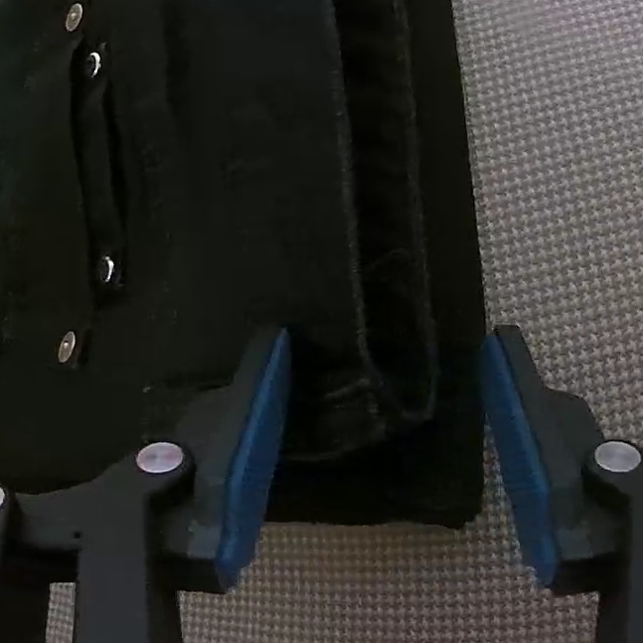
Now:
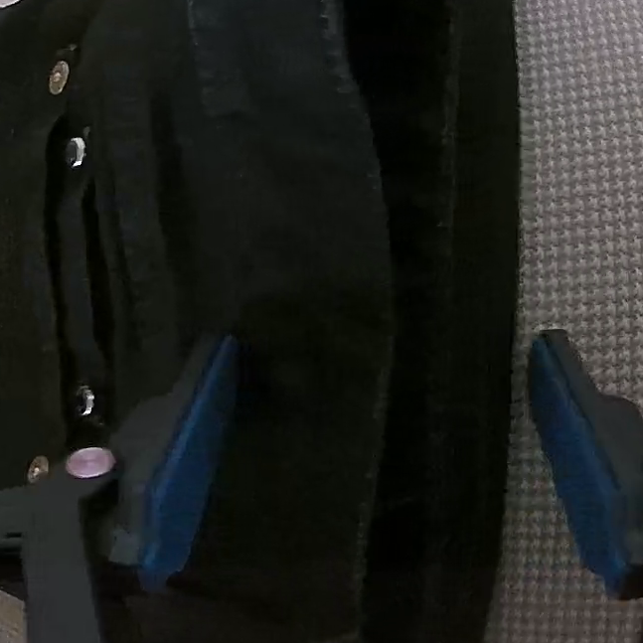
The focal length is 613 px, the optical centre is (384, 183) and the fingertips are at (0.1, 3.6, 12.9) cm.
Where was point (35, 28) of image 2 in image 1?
out of view
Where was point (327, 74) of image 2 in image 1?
out of view
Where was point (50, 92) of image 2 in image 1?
[66, 30]
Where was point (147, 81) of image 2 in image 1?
out of view
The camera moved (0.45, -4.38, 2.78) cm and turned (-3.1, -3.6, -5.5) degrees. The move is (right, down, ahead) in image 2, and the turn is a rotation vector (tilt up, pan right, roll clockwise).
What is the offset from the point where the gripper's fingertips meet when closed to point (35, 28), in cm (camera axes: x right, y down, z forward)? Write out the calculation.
In image 1: out of view, so can't triangulate
Estimated depth ≈ 16.9 cm
Right of the camera ≈ -11.2 cm
Down from the camera ≈ -5.0 cm
From the fingertips = (right, down, depth) − fingertips = (-11.2, -5.0, 16.9) − (0.1, 3.6, 12.9) = (-11.3, -8.6, 4.0) cm
Would the fingertips close on that exact spot? no
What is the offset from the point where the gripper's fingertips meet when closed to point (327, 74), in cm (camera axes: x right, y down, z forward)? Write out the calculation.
In image 1: out of view, so can't triangulate
Estimated depth ≈ 11.0 cm
Right of the camera = (x − centre x) × depth / focal length = (327 − 384) × 11.0 / 613 = -1.0 cm
Down from the camera = (y − centre y) × depth / focal length = (74 − 183) × 11.0 / 613 = -2.0 cm
From the fingertips = (right, down, depth) − fingertips = (-1.0, -2.0, 11.0) − (0.1, 3.6, 12.9) = (-1.1, -5.6, -1.9) cm
Would the fingertips close on that exact spot? no
